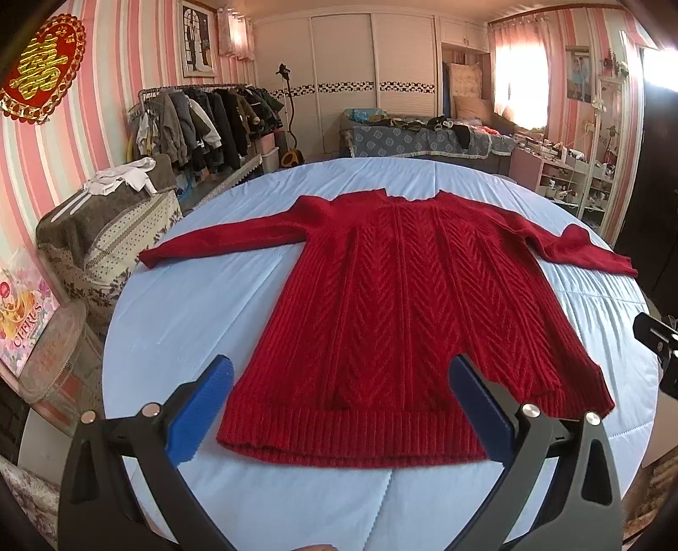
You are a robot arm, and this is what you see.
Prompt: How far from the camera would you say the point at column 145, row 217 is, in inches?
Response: Depth: 40.5 inches.

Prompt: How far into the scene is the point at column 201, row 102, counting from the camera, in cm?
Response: About 138.3 centimetres from the camera.

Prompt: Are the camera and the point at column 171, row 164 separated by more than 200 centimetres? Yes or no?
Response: no

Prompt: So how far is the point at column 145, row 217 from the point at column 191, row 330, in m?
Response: I get 1.127 metres.

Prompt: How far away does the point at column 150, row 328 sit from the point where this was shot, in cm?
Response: Maybe 32.1 centimetres.

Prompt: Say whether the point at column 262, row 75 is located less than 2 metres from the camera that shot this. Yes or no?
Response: no

